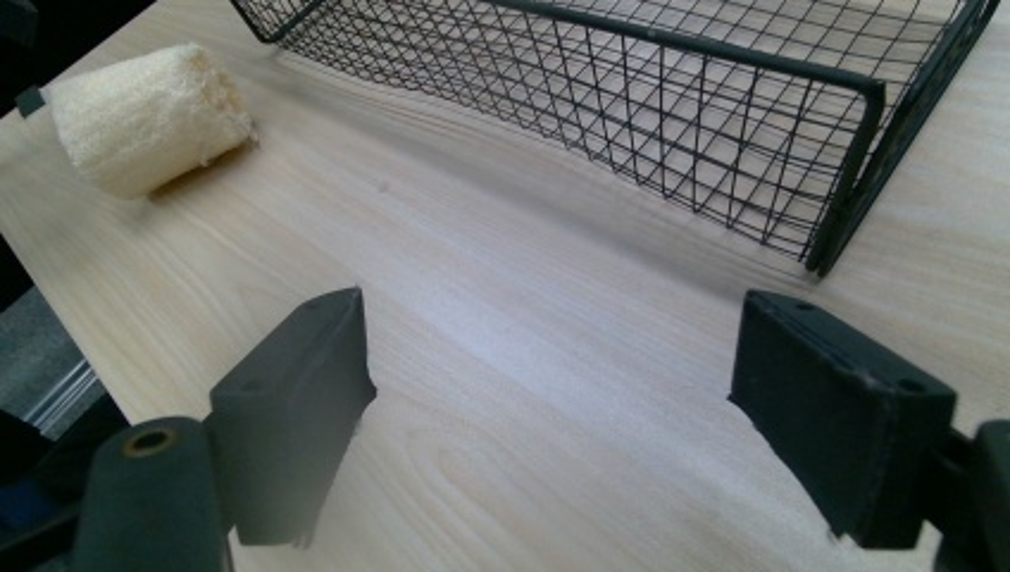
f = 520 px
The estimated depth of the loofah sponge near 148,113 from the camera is 26.6 centimetres.
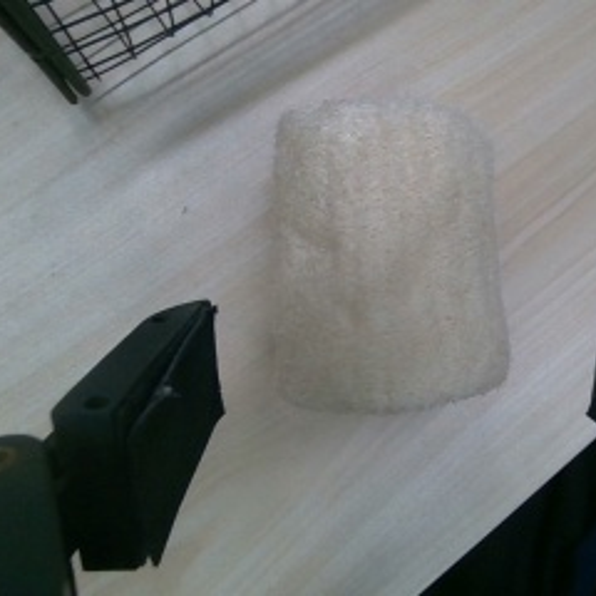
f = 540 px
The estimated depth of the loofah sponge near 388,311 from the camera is 12.6 centimetres.
